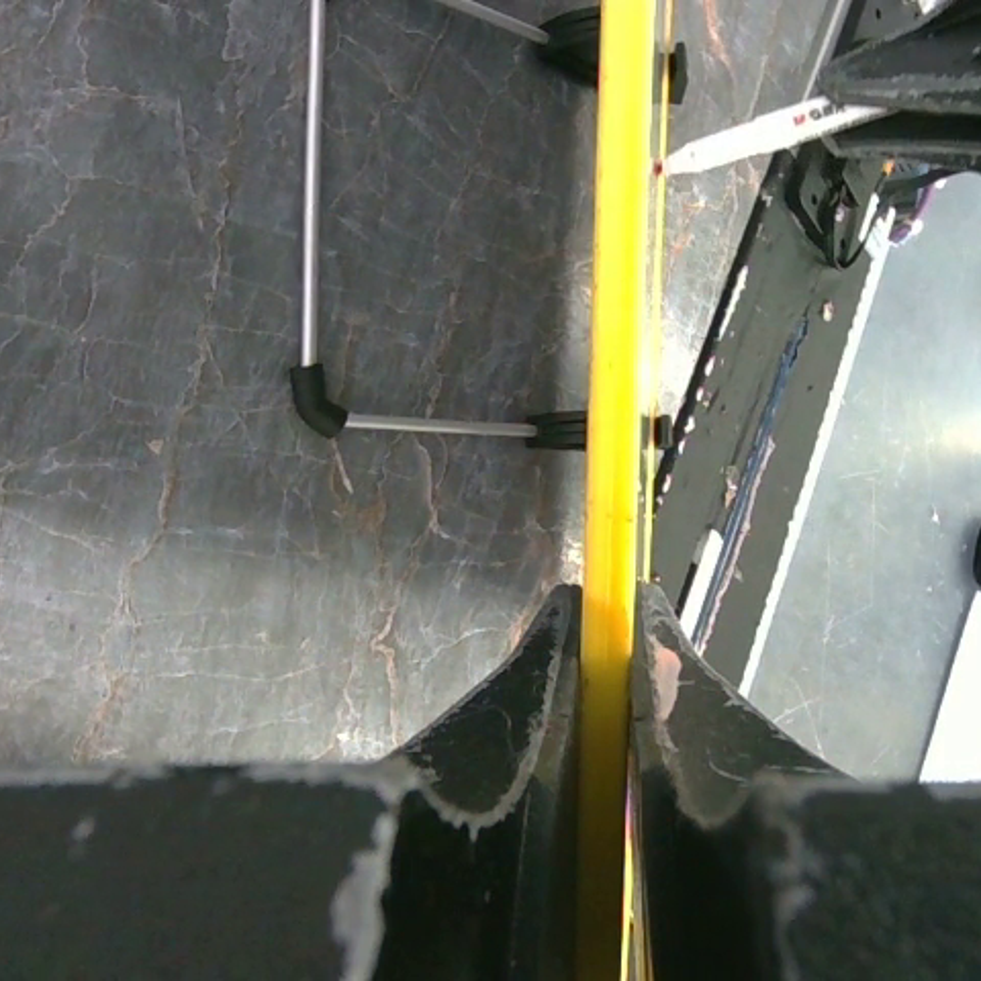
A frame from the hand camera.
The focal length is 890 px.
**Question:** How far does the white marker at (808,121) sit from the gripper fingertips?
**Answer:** ~0.168m

